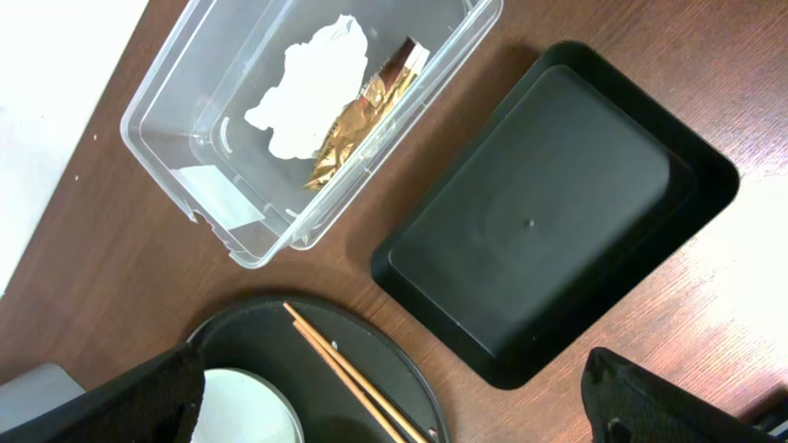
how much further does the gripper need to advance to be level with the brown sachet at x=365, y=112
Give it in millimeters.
about 309 millimeters
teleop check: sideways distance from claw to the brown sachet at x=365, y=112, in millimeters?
left by 26 millimeters
